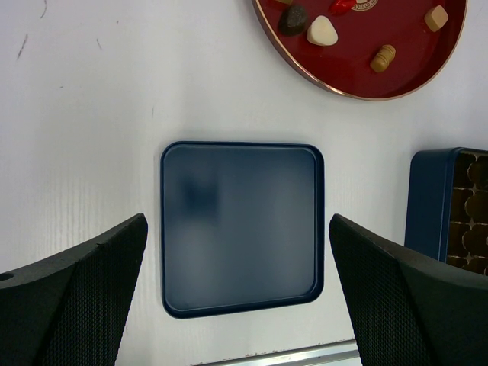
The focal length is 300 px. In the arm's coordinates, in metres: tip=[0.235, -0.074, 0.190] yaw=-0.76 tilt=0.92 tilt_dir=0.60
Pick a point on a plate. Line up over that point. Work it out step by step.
Plate: at (338, 68)
Where the gripper would land: (195, 203)
Gap right in the picture: about 0.169 m
Gap up in the picture: about 0.162 m
Picture right, in the arm's axes = (cos(yaw), sin(yaw)) = (cos(-0.76), sin(-0.76)) = (0.725, -0.689)
Picture up, in the arm's axes = (-sin(yaw), cos(yaw)) = (0.689, 0.725)
Move = gap right * picture right + gap up * picture up = 0.169 * (0.725, -0.689) + 0.162 * (0.689, 0.725) = (0.234, 0.001) m
New position = tip + move = (0.235, -0.074) + (0.234, 0.001) = (0.469, -0.073) m
Distance to move = sqrt(0.234^2 + 0.001^2) = 0.234 m
Already lined up (within 0.02 m)? 0.234 >= 0.02, so no
